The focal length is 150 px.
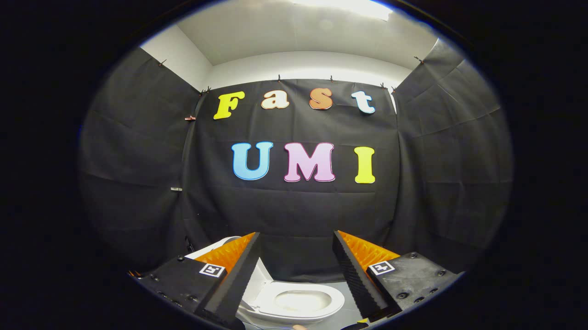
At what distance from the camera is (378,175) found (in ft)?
3.36

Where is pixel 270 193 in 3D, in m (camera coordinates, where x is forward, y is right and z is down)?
(1.030, -0.195, 0.178)

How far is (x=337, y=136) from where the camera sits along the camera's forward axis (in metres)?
1.13

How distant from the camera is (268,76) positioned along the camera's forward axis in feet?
4.63

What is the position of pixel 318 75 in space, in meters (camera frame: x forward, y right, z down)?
(1.354, 0.222, -1.235)

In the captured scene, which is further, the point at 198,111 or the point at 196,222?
the point at 198,111

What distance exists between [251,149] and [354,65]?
1.75 metres

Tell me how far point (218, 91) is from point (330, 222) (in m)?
2.01

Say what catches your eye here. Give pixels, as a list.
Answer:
- toilet (298, 302)

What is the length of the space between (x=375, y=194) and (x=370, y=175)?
6.51 inches

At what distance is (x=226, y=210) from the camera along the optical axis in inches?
40.51

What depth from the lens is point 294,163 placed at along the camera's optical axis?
1087 mm

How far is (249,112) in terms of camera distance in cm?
127.5

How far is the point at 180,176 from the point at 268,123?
991 millimetres

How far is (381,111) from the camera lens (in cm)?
115.7

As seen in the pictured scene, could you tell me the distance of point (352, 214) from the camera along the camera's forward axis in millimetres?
970

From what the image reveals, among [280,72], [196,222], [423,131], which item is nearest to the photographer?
[423,131]

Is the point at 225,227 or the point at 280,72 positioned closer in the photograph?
the point at 225,227
